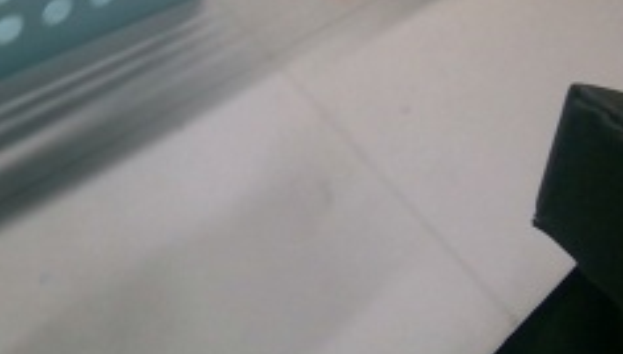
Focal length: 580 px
Q: How far away from the viewer does the spot at pixel (436, 51) sit (millimeters)?
A: Roughly 214 mm
Q: Find the depth of the spot at pixel (410, 241). I need it in millimeters.
A: Roughly 173 mm
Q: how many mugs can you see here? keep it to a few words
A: none, no mugs here
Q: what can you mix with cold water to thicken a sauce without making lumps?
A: cornstarch
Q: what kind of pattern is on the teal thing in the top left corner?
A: pale round spots
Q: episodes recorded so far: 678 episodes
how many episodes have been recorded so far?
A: 678 episodes have been recorded so far.
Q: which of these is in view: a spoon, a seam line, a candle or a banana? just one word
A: seam
